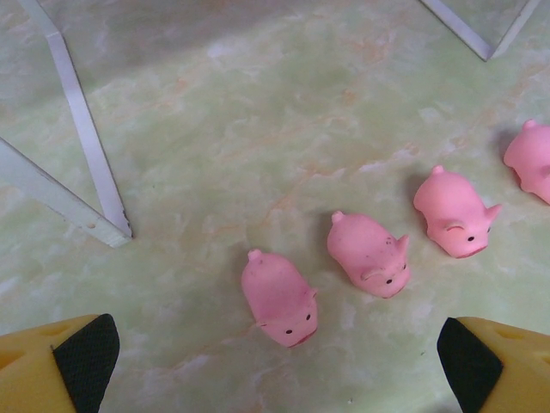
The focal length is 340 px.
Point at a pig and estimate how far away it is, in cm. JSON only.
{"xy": [367, 251], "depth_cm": 16.5}
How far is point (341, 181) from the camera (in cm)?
21.0
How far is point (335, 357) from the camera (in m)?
0.170
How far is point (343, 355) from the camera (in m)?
0.170
